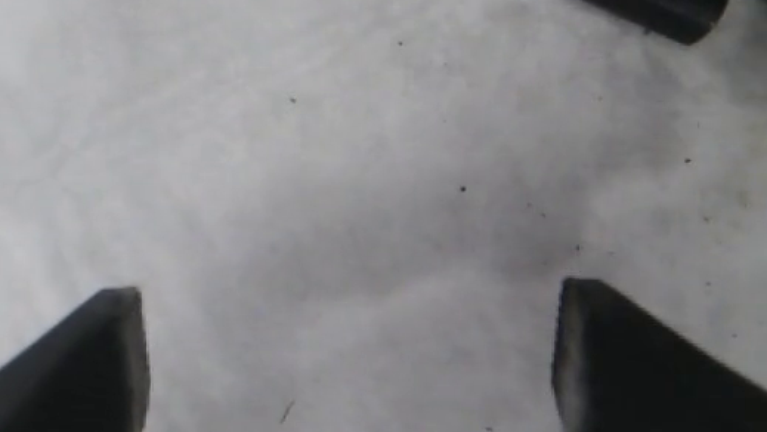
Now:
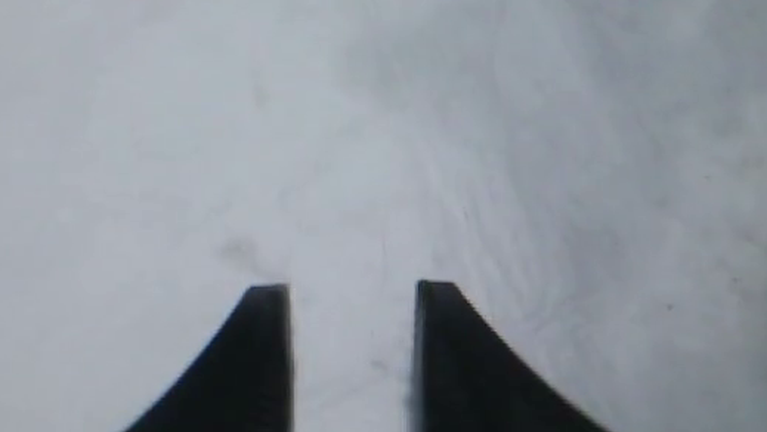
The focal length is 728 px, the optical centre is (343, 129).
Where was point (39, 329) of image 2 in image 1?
out of view
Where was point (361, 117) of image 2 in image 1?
out of view
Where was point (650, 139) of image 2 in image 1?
out of view
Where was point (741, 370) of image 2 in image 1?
[437, 155]
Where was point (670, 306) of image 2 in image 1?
[325, 60]
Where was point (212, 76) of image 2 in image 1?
out of view
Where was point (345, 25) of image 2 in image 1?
out of view
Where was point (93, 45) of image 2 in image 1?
out of view
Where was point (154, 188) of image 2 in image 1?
out of view
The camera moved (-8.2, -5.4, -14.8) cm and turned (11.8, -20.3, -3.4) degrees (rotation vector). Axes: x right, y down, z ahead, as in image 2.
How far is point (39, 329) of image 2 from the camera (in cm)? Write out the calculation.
Same point in image 1: out of view, so can't triangulate
Estimated depth: about 38.1 cm
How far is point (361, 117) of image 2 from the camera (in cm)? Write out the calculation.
Same point in image 1: out of view, so can't triangulate
Estimated depth: about 36.0 cm
